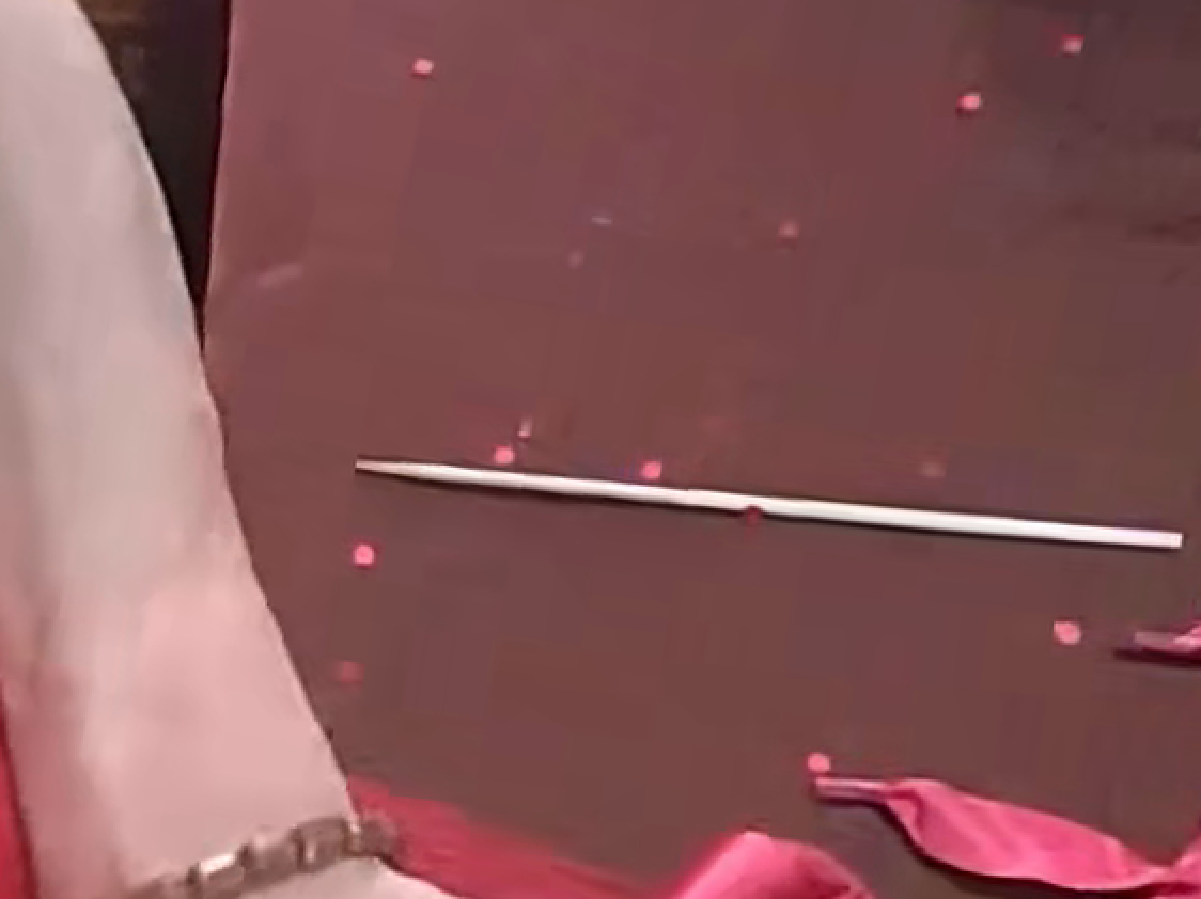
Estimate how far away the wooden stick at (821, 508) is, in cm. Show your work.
Endpoints: (354, 466), (1186, 544)
True size: about 20.2 cm
Apparent size = sqrt((1186 - 354)^2 + (544 - 466)^2) = 836 px
Focal length: about 1600 px
Distance from the camera = focal length * true size / apparent size = 1600 * 20.2 / 836 = 38.7 cm
